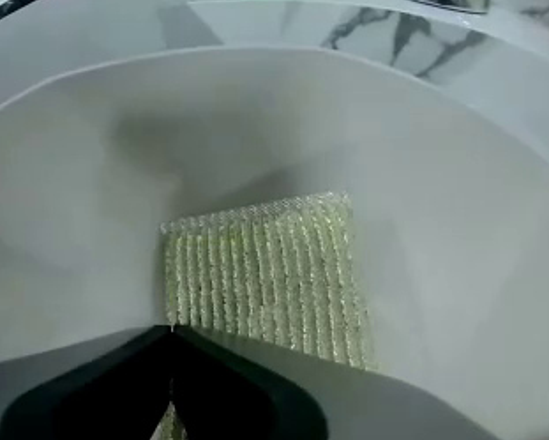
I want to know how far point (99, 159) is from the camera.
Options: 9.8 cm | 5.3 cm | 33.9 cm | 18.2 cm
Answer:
9.8 cm
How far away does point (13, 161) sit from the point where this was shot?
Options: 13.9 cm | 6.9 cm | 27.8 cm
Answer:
6.9 cm
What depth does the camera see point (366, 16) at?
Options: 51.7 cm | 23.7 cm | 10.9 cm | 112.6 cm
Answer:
10.9 cm
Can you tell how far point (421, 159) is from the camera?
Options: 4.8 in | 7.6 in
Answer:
4.8 in
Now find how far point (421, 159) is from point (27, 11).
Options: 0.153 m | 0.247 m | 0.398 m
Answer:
0.247 m
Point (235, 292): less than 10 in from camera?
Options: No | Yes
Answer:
Yes
